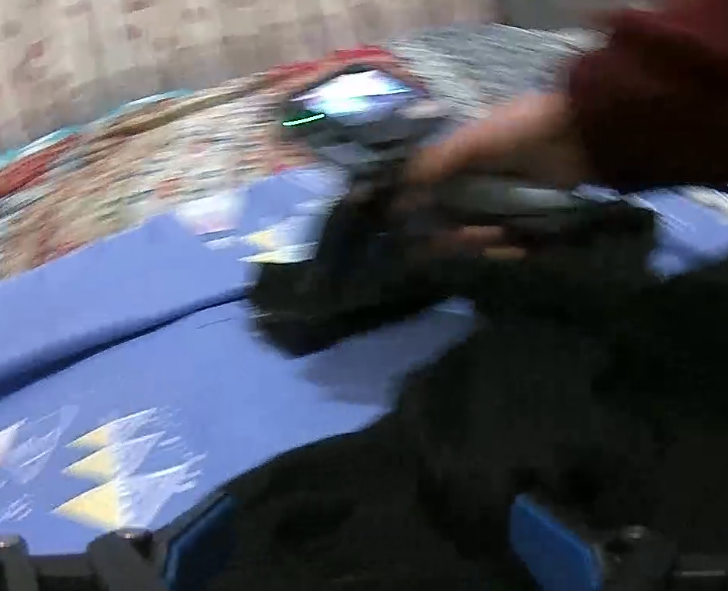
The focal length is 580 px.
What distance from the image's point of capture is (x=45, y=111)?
1175 mm

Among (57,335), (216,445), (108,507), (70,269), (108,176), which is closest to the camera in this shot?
(108,507)

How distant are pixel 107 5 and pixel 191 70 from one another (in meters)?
0.283

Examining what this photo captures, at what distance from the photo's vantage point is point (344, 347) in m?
0.438

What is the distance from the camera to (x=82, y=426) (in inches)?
16.56

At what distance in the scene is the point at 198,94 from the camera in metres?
1.105

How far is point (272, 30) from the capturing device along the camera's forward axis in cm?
136.5

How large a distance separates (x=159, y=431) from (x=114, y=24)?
3.868 ft

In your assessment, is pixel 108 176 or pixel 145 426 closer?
pixel 145 426

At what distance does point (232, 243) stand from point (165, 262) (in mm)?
76

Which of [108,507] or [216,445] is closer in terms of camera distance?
[108,507]

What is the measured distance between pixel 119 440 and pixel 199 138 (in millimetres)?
516

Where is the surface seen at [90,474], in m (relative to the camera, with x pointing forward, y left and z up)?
(0.356, 0.192, -0.119)

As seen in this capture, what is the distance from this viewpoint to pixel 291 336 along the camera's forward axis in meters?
0.459

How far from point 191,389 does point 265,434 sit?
10.1 centimetres

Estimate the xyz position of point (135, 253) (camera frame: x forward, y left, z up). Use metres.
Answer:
(0.609, 0.254, 0.051)

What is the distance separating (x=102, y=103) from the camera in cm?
124.0

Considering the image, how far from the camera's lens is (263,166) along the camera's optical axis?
0.676 m

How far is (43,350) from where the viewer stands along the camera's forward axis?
523 millimetres

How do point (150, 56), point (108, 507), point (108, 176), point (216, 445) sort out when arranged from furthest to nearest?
point (150, 56) → point (108, 176) → point (216, 445) → point (108, 507)

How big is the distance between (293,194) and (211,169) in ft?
0.395

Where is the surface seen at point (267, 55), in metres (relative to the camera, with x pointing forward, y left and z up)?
(1.389, 0.249, 0.624)

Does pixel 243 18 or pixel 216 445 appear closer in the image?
pixel 216 445
